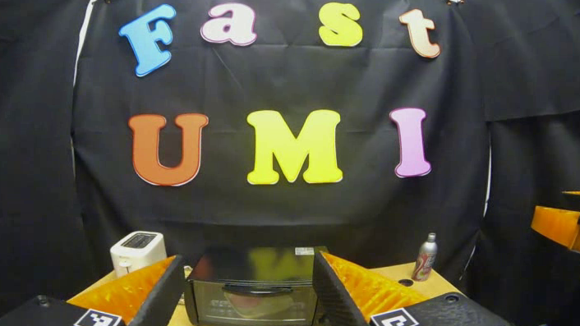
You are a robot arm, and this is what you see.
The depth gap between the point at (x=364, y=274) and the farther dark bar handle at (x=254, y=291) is 318 mm.
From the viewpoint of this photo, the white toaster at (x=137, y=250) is 575 mm away.
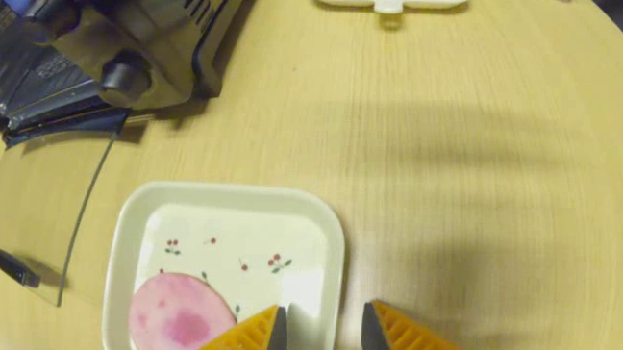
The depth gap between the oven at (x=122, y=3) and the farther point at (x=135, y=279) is 50 mm.
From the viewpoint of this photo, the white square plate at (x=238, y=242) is 164 mm away.
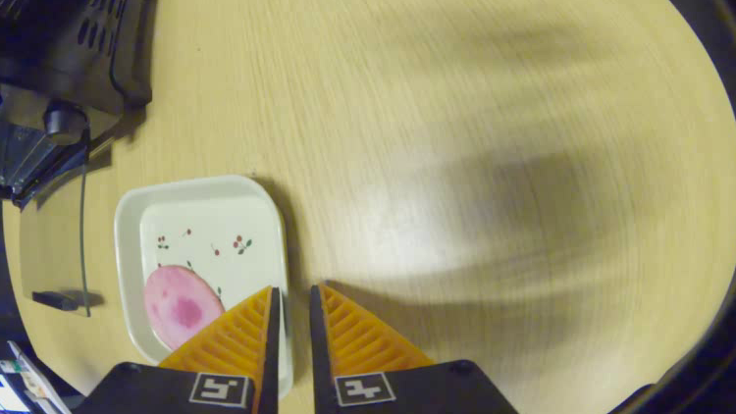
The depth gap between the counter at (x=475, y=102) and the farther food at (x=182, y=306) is 32 mm.
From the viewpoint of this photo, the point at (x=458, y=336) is 130 mm away.
